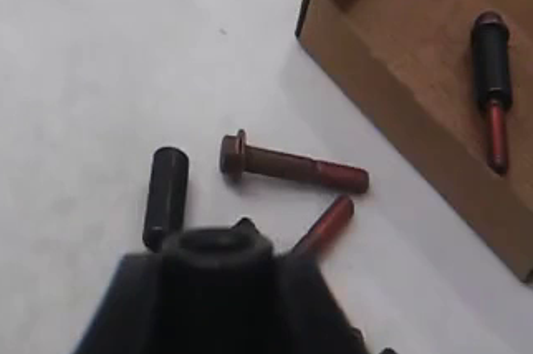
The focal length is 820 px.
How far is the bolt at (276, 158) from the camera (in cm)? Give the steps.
Real size ≈ 5.8 cm
Edges: (220, 152), (356, 168)
Size in the image = sqrt((356 - 220)^2 + (168 - 152)^2) = 137 px
Distance = focal length * real size / size in the image = 820 * 5.8 / 137 = 34.7 cm
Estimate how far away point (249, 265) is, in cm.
10.2
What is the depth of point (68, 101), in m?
0.34
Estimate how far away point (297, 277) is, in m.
0.11
